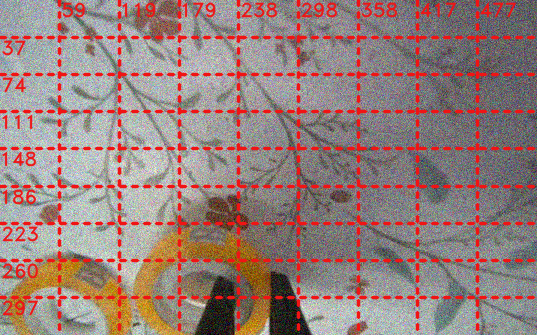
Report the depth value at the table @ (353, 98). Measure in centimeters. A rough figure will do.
About 9 cm
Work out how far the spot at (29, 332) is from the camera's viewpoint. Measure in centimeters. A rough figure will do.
About 11 cm
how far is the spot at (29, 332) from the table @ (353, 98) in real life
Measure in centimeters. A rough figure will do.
About 18 cm
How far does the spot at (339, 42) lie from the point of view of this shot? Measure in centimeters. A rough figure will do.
About 8 cm
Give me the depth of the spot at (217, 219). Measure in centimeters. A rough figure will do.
About 10 cm
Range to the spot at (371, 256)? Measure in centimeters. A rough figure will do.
About 11 cm
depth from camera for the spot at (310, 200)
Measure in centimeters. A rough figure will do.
About 10 cm
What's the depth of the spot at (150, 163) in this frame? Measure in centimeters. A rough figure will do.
About 9 cm
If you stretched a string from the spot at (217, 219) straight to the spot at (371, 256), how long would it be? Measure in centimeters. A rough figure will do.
About 7 cm
